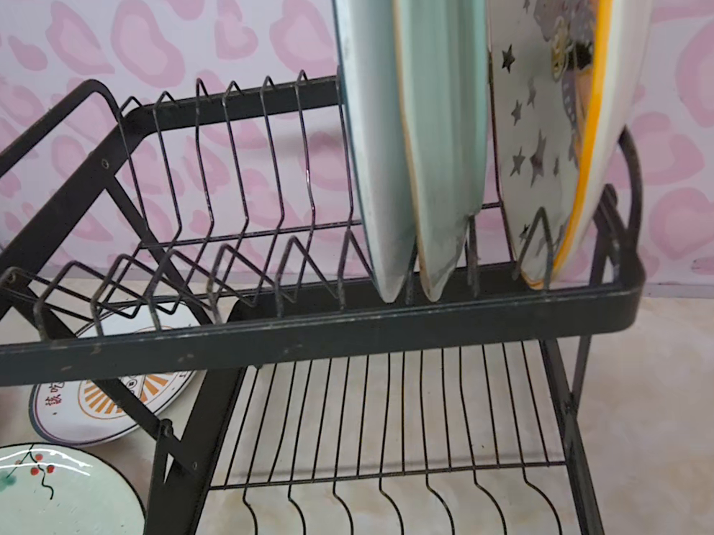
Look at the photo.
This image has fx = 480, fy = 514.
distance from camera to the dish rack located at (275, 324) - 16.6 cm.
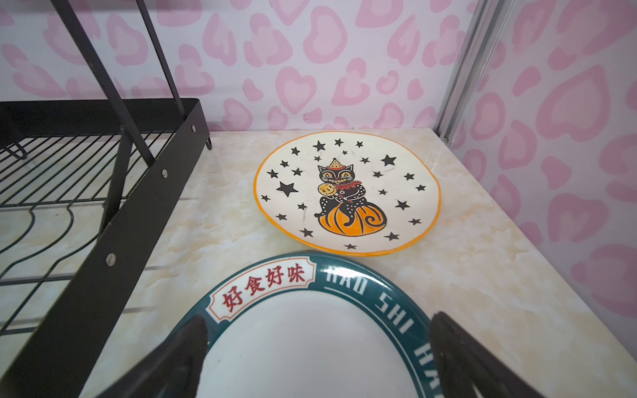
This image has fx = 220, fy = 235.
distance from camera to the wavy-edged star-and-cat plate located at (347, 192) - 28.0 cm.
